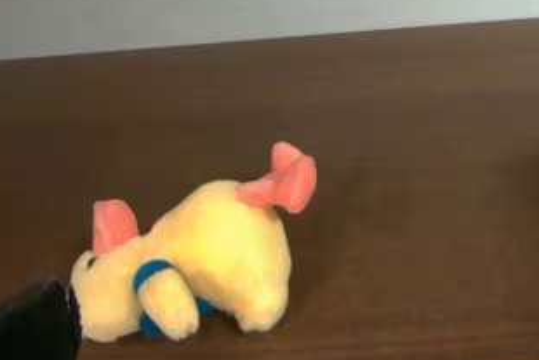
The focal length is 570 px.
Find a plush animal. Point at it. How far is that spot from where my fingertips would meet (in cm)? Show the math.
Where the fingertips would meet: at (343, 307), depth: about 9.5 cm
Plush animal: at (209, 263), depth: about 28.3 cm
Forward = object depth - fingertip depth = 28.3 - 9.5 = 18.8 cm
Right of the fingertips: about -6.9 cm
Down from the fingertips: about 4.4 cm
Total distance = sqrt(forward^2 + right^2 + down^2) = sqrt(18.8^2 + (-6.9)^2 + 4.4^2) = 20.5 cm
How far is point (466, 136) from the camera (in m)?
0.430
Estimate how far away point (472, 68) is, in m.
0.525
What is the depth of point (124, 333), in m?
0.295
